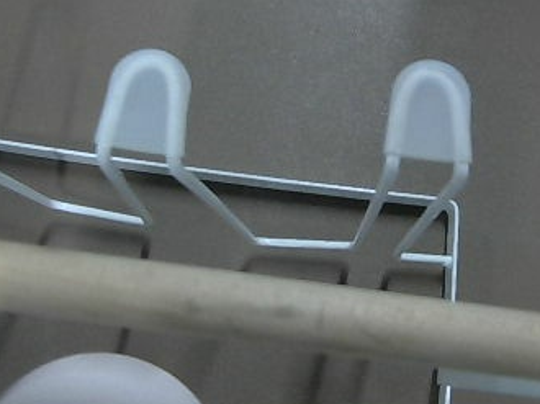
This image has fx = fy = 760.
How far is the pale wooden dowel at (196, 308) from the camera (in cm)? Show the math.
Actual size ≈ 1.3 cm
Edge pixels: (193, 333), (202, 268)
Size in the image = √((202 - 193)² + (333 - 268)²) = 66 px
Depth = focal length · actual size / size in the image = 760 · 1.3 / 66 = 15.0 cm
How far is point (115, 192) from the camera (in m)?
0.330
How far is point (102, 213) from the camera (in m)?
0.325
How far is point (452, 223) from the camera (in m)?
0.331
